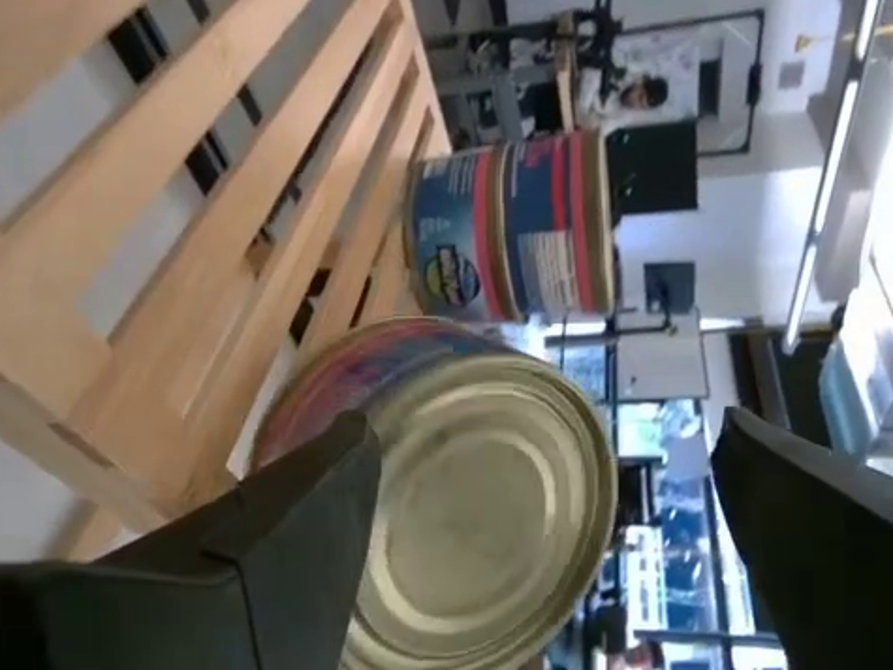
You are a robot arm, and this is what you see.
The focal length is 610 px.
Input: the can at (510, 217) broader than 10 centimetres
(yes/no)
Output: No
Input: Give me the range from the camera to the can at (510, 217). Reply in plain English.
Output: 24.7 centimetres or so.
